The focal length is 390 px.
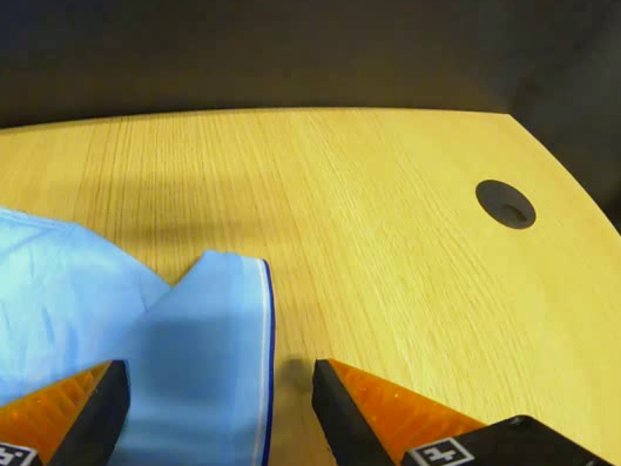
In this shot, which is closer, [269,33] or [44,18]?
[44,18]

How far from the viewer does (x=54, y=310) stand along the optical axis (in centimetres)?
15.9

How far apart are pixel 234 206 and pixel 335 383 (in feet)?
0.488

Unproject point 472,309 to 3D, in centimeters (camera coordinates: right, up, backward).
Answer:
(10.5, -5.6, -22.2)

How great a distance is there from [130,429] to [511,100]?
488 mm

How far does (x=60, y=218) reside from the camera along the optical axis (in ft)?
0.660

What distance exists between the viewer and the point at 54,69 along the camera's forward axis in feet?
0.672

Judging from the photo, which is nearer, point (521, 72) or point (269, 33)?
point (269, 33)

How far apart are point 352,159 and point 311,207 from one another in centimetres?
7.2

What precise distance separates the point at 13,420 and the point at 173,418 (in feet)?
0.234

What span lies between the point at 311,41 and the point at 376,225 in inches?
6.34

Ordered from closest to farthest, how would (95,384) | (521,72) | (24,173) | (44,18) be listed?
(95,384), (44,18), (24,173), (521,72)

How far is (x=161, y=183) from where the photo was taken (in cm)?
24.0

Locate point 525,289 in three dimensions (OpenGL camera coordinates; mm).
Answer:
(157, -48, -237)

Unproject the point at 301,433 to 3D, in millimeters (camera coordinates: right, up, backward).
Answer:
(2, -109, -158)

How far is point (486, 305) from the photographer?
22.5 centimetres

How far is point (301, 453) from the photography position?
5.94 inches

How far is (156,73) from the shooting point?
0.244 meters

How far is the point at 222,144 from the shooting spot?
27.8 centimetres

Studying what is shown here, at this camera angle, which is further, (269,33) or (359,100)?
(359,100)

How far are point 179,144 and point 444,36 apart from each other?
250mm

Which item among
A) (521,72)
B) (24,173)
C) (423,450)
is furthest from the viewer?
(521,72)

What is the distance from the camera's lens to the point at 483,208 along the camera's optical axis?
11.32 inches
